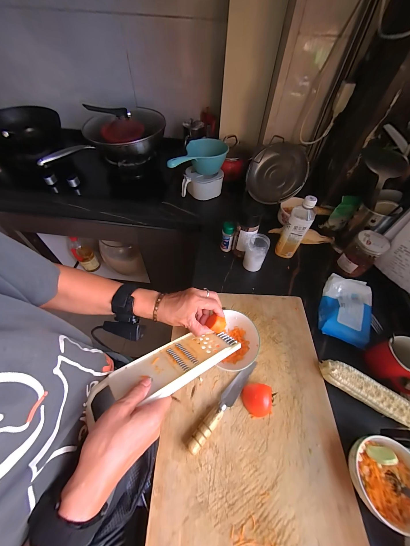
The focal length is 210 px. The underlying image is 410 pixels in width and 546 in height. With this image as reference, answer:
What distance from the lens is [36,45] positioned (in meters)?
0.928

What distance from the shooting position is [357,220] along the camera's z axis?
2.166ft

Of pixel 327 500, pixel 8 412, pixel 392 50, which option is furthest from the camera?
pixel 392 50

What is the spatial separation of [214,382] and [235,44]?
133.2 cm

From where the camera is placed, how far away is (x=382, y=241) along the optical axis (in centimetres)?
55.9

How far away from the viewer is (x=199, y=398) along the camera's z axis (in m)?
0.419

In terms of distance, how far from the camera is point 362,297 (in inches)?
21.34

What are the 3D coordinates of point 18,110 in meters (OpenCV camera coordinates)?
(-0.867, -0.759, 0.957)

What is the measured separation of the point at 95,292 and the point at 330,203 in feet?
2.590

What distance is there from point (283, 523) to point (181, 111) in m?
1.548

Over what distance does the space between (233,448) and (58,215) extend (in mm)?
960

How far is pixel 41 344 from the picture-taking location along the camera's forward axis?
0.215 metres

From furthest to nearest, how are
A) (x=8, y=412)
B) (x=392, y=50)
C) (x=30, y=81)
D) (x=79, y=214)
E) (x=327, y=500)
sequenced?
(x=30, y=81) → (x=79, y=214) → (x=392, y=50) → (x=327, y=500) → (x=8, y=412)

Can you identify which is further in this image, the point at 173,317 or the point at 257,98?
the point at 257,98

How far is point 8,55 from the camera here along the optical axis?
3.144 feet

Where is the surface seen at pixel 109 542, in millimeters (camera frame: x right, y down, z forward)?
(-141, 398, 304)

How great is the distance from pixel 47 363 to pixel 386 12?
961 mm

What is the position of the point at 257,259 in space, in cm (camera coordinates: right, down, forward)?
(15.2, -3.9, 59.5)

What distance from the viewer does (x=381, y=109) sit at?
1.689ft

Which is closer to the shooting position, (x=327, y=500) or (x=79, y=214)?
(x=327, y=500)

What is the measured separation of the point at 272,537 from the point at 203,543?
0.353ft

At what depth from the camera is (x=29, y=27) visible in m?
0.879

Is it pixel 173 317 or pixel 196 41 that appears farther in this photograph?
pixel 196 41
